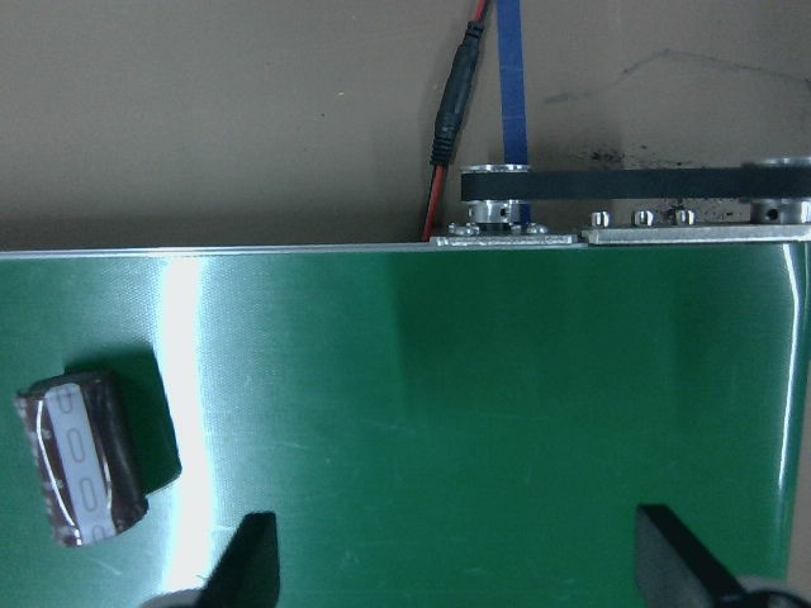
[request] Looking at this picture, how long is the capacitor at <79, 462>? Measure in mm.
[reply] Maybe 60 mm.
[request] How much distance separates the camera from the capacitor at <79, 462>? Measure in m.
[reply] 0.200 m.
